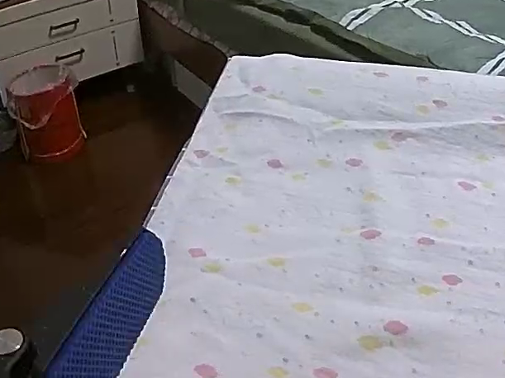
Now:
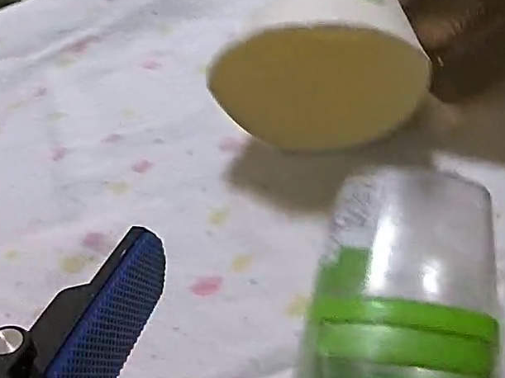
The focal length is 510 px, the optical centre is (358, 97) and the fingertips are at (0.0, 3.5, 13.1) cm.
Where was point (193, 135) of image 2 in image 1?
[503, 270]
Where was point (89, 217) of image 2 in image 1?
[393, 306]
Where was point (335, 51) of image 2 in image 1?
out of view
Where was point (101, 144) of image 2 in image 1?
[413, 241]
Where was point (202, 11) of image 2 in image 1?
out of view
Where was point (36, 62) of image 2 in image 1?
[353, 131]
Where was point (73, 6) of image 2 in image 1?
[399, 94]
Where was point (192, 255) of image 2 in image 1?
[487, 375]
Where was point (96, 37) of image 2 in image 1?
[417, 135]
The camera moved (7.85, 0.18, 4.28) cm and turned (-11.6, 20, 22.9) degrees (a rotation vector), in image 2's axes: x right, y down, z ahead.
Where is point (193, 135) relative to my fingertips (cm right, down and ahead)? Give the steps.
In image 1: (503, 270)
Lens distortion: too large to triangulate
Depth by eye ≈ 21.9 cm
Right of the camera ≈ -7.4 cm
Down from the camera ≈ 1.7 cm
Offset = (right, down, depth) - fingertips = (-7.4, 1.7, 21.9) - (0.0, 3.5, 13.1) = (-7.4, -1.8, 8.8) cm
Between the fingers? no
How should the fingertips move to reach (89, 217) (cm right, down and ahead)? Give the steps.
In image 1: (393, 306)
Lens distortion: too large to triangulate
Depth by eye ≈ 18.7 cm
Right of the camera ≈ -11.2 cm
Down from the camera ≈ 5.0 cm
Offset = (right, down, depth) - fingertips = (-11.2, 5.0, 18.7) - (0.0, 3.5, 13.1) = (-11.2, 1.5, 5.6) cm
Between the fingers? no
